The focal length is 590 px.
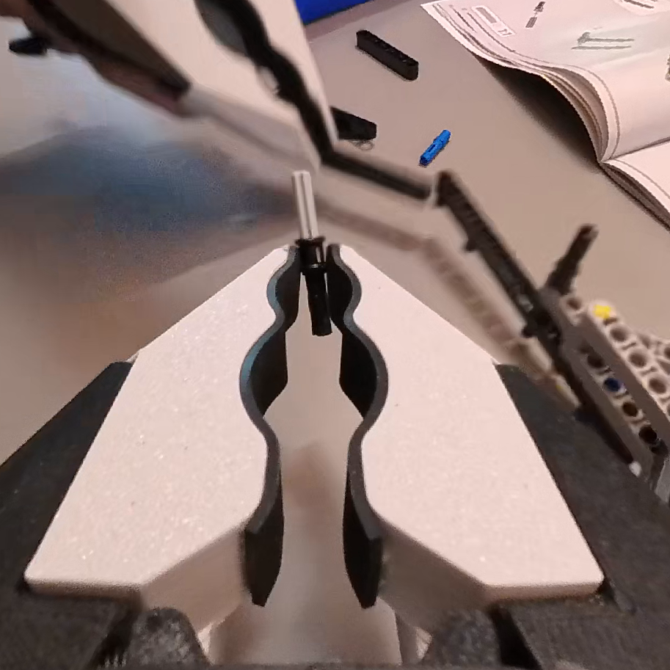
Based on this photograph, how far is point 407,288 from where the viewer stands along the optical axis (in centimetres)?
23.1

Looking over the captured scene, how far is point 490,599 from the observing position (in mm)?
65

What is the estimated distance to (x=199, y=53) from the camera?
0.199 meters

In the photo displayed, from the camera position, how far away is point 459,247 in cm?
24.3

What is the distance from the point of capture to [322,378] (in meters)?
0.209

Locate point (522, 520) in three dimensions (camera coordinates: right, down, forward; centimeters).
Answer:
(2.2, 2.2, 7.3)

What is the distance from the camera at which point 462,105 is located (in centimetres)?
30.3

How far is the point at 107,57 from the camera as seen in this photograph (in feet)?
0.614

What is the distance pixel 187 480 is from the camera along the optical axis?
75 mm

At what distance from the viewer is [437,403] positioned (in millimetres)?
88

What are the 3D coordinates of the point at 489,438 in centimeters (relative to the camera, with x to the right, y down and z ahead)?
(2.1, 1.4, 8.3)
